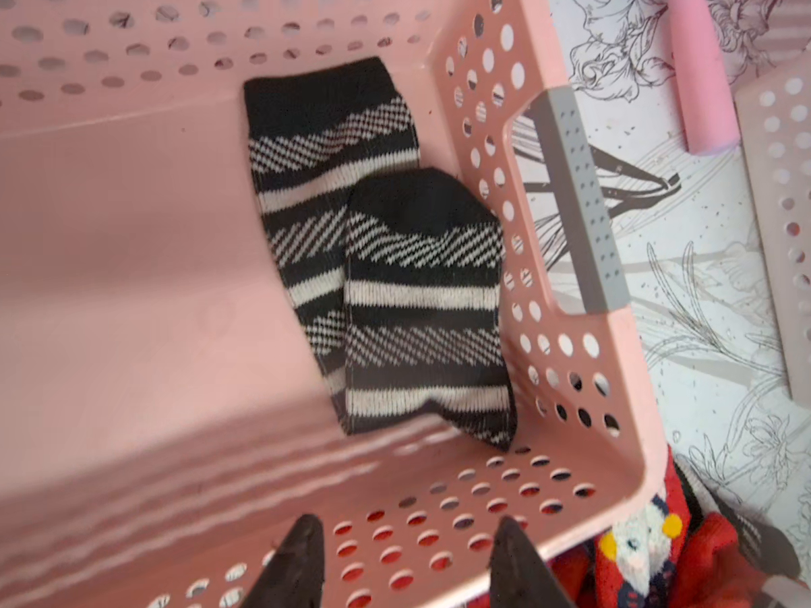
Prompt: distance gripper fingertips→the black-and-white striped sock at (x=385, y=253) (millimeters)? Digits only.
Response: 137

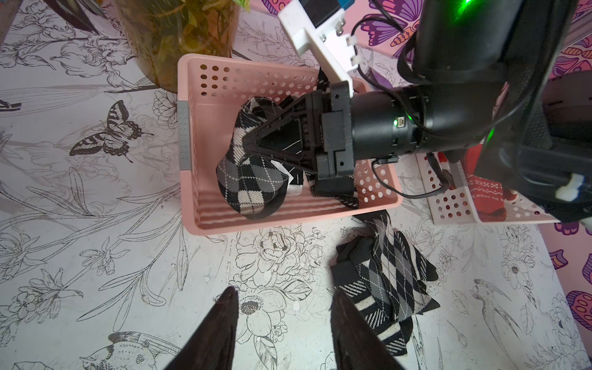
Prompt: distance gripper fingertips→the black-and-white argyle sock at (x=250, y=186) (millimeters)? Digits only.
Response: 139

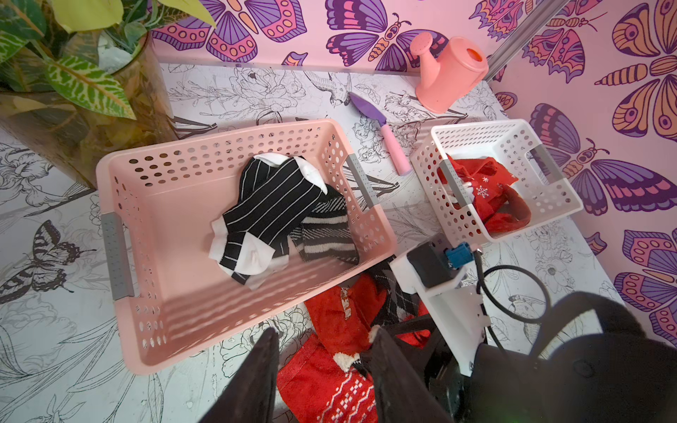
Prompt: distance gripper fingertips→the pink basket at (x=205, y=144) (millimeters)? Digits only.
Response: 281

